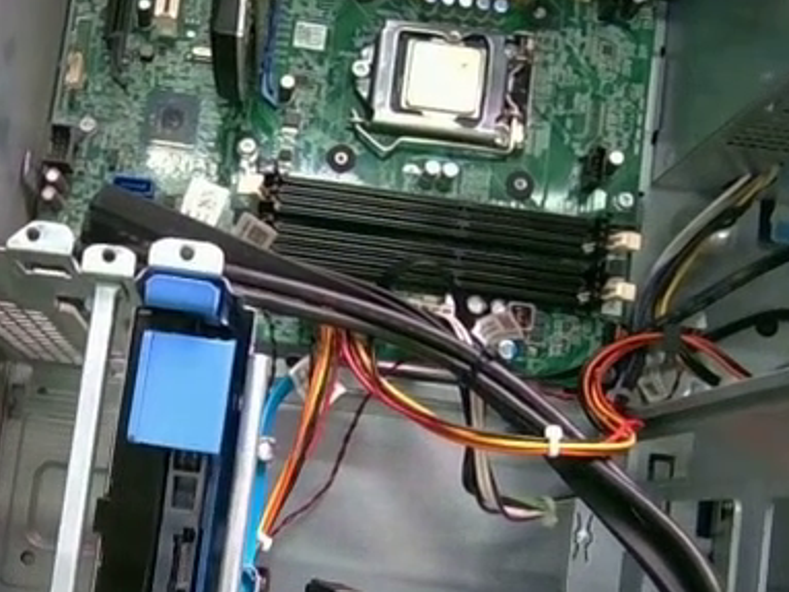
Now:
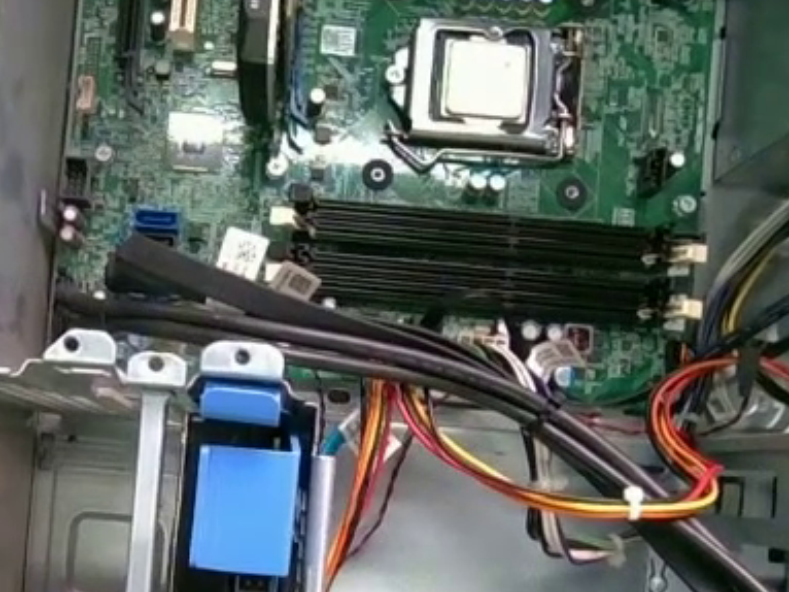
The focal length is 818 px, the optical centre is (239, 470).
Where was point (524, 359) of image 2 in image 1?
[468, 327]
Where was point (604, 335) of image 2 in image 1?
[546, 316]
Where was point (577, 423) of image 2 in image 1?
[509, 375]
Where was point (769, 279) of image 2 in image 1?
[700, 273]
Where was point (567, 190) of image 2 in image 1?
[516, 182]
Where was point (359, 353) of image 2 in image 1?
[309, 299]
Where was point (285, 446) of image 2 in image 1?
[223, 339]
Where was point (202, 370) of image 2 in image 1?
[150, 264]
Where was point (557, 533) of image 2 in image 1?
[491, 488]
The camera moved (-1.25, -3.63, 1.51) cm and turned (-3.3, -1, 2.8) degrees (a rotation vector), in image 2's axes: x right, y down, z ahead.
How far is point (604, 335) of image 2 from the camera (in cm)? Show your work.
Match in image 1: (546, 316)
Lens distortion: small
With the camera's turn undone = (546, 316) rotated by (3.3, 1, -2.8) degrees = (557, 250)
Parallax in y = 250 - 335 = -85 px
Pixels from centre = 250 - 470 = -220 px
Depth = (focal length * move down - pixels from centre * move ahead) / parallax = (818 * (-3.63) - (-220) * 1.51) / (-85) = (-2969.34 - (-332.2)) / (-85) = -2637.14 / (-85) = 31.0 cm
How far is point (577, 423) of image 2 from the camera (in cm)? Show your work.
Match in image 1: (509, 375)
Lens distortion: small
With the camera's turn undone = (509, 375) rotated by (3.3, 1, -2.8) degrees = (521, 313)
Parallax in y = 313 - 423 = -110 px
Pixels from centre = 313 - 470 = -157 px
Depth = (focal length * move down - pixels from centre * move ahead) / parallax = (818 * (-3.63) - (-157) * 1.51) / (-110) = (-2969.34 - (-237.07)) / (-110) = -2732.27 / (-110) = 24.8 cm
